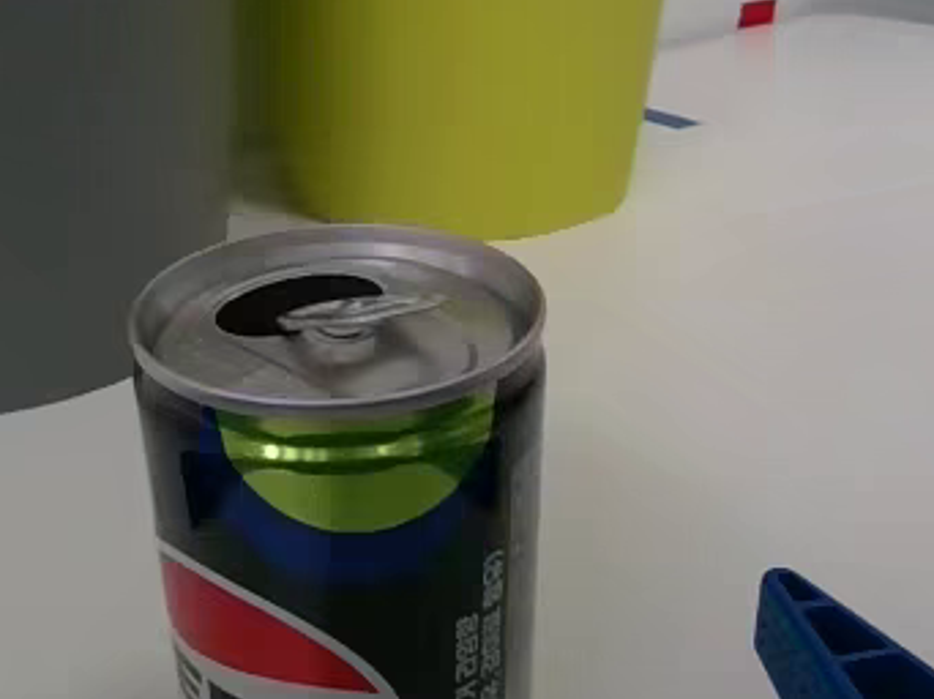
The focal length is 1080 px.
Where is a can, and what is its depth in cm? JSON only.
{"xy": [340, 599], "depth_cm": 12.4}
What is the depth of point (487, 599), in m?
0.133
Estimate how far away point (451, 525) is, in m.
0.124
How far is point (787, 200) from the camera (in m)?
0.462
